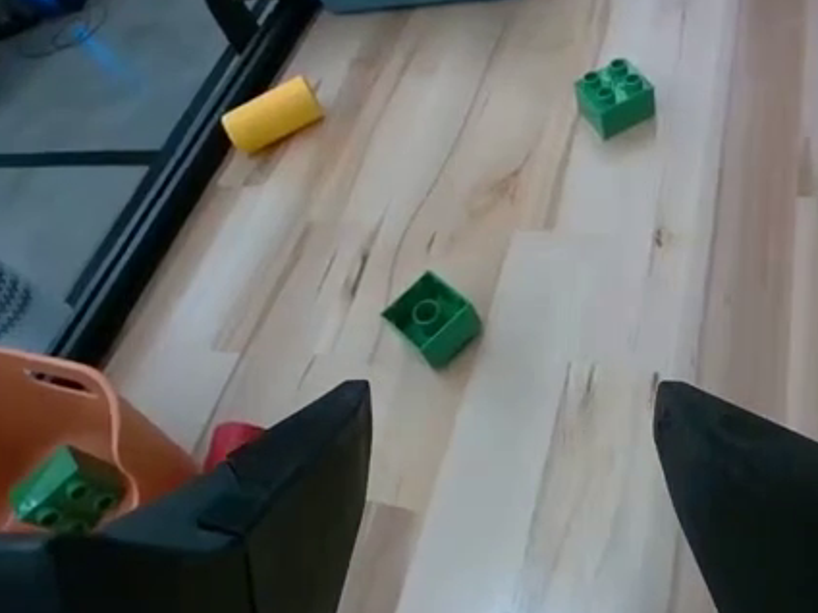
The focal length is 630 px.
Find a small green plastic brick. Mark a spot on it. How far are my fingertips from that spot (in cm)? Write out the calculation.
Where the fingertips would meet: at (520, 414), depth ≈ 11.0 cm
Small green plastic brick: at (433, 317), depth ≈ 29.7 cm
Forward = object depth − fingertip depth = 29.7 − 11.0 = 18.7 cm
Right of the fingertips ≈ -2.4 cm
Down from the fingertips ≈ -1.3 cm
Distance = √(forward² + right² + down²) = √(18.7² + (-2.4)² + (-1.3)²) = 18.9 cm
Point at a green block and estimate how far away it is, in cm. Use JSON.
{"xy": [74, 488], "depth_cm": 27.7}
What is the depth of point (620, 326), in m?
0.28
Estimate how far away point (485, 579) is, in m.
0.24
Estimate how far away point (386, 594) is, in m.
0.25
